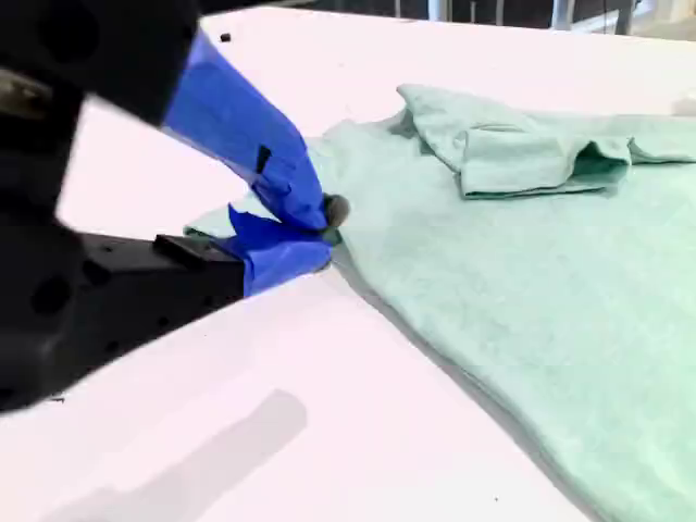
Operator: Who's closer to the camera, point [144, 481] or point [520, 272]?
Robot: point [144, 481]
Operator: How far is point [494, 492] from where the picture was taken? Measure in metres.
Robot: about 0.115 metres
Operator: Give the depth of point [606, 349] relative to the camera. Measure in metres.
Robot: about 0.144 metres
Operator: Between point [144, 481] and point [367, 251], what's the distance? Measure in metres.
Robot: about 0.114 metres
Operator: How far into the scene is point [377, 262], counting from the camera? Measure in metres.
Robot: about 0.191 metres
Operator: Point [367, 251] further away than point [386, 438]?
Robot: yes
